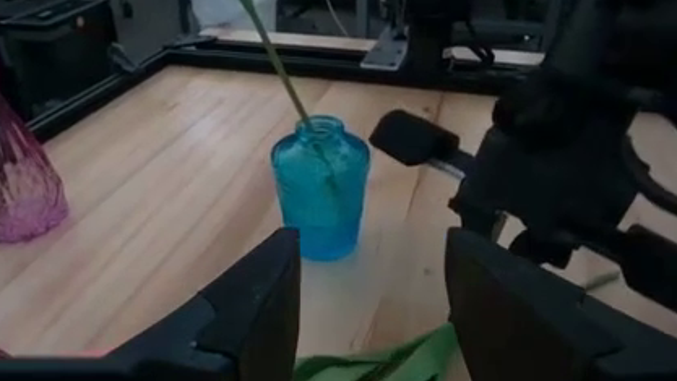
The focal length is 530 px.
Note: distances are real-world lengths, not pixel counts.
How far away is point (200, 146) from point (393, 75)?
0.268 m

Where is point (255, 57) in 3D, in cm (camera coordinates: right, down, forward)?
(-11.5, -18.5, 72.0)

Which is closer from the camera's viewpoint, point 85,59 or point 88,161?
point 88,161

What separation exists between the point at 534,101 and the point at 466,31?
45.6 centimetres

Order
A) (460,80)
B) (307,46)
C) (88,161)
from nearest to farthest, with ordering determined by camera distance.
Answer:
(88,161) < (460,80) < (307,46)

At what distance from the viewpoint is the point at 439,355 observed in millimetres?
318

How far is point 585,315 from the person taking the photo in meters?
0.069

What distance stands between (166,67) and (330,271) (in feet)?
1.610

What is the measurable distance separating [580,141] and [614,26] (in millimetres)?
52

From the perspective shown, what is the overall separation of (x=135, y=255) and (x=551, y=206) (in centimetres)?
29.8

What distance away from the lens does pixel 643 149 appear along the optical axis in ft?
1.738

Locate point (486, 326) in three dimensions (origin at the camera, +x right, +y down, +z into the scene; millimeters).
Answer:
(23, 21, 85)

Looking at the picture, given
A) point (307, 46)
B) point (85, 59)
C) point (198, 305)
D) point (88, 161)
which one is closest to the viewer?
point (198, 305)

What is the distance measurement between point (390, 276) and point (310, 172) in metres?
0.095

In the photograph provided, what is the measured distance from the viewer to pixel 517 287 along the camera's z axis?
0.253ft

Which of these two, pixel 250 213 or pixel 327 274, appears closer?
pixel 327 274

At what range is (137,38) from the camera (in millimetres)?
3299

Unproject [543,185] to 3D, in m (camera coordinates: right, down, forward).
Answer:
(0.092, -0.002, 0.238)

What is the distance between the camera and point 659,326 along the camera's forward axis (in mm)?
337

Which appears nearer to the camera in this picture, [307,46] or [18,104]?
[307,46]

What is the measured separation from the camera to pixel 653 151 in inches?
20.71

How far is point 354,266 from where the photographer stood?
1.265 feet

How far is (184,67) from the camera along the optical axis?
0.740 meters
